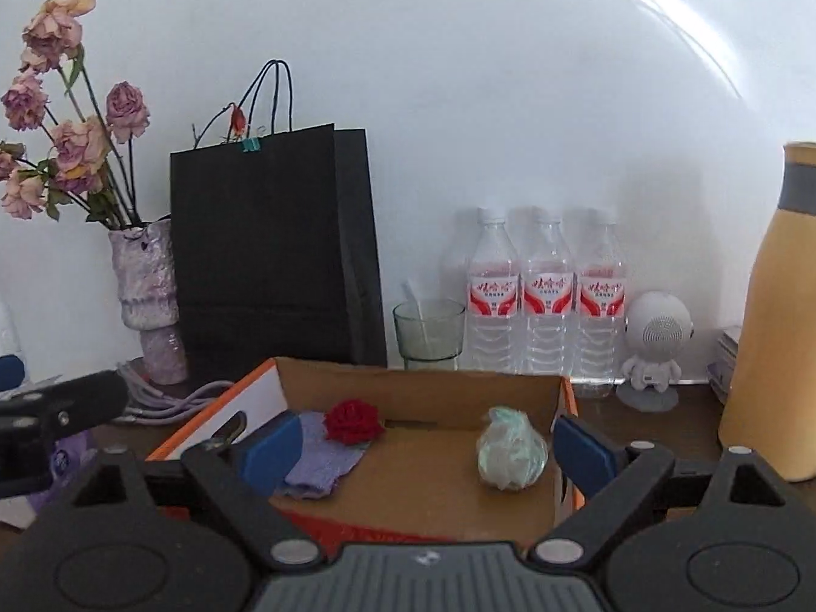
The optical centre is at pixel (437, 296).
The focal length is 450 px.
Q: position of the red rose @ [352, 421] wrt camera, x forward, y left, z up, units metres?
A: (0.442, 0.078, -0.110)
